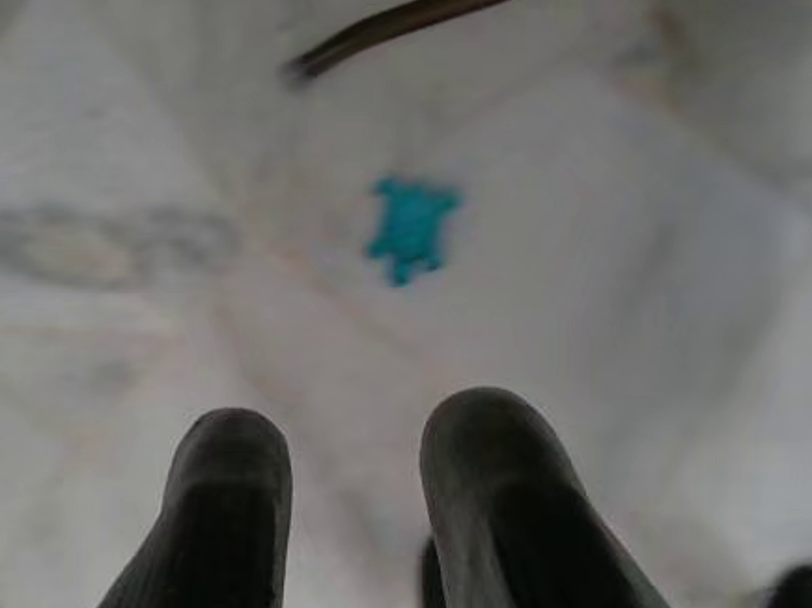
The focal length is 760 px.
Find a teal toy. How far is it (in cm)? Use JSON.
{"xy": [407, 239], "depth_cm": 65.5}
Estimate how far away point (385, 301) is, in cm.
67.0
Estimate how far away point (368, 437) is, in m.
0.669
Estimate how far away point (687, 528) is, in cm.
62.7
